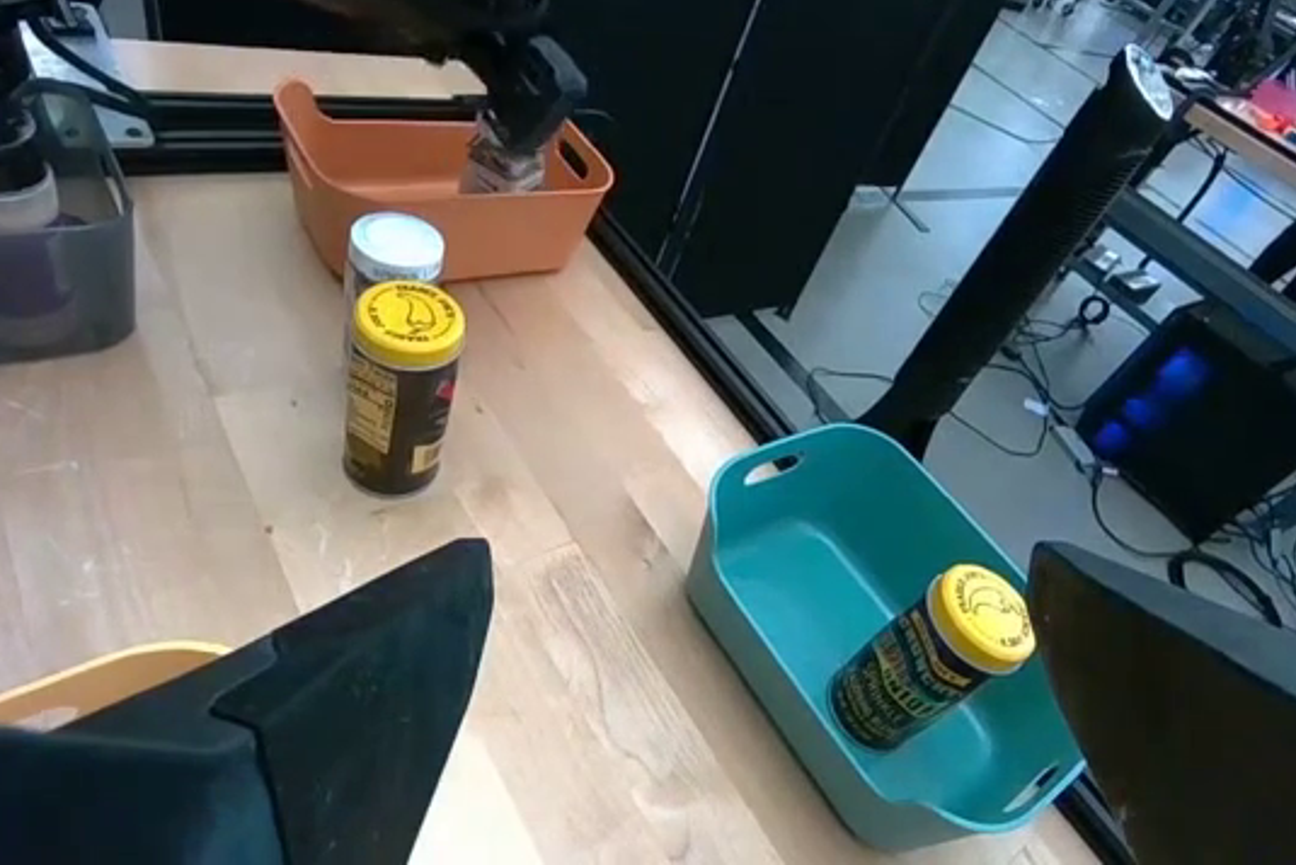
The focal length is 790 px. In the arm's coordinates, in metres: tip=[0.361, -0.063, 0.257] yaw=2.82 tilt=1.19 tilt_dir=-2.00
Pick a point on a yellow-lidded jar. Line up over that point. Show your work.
Yellow-lidded jar: at (936, 648)
Where the gripper would land: below the picture
Gap right in the picture ≈ 0.152 m
Gap up in the picture ≈ 0.120 m
Picture right, in the arm's axes = (cos(yaw), sin(yaw)) = (cos(2.82), sin(2.82)) = (-0.949, 0.316)
Picture up, in the arm's axes = (-sin(yaw), cos(yaw)) = (-0.316, -0.949)
Move = gap right × picture right + gap up × picture up = 0.152 × (-0.949, 0.316) + 0.120 × (-0.316, -0.949) = (-0.182, -0.066) m
New position = tip + move = (0.361, -0.063) + (-0.182, -0.066) = (0.179, -0.129) m
Length of the move = √((-0.182)² + (-0.066)²) = 0.194 m
Lined up already (within 0.02 m)? 0.194 ≥ 0.02, so no
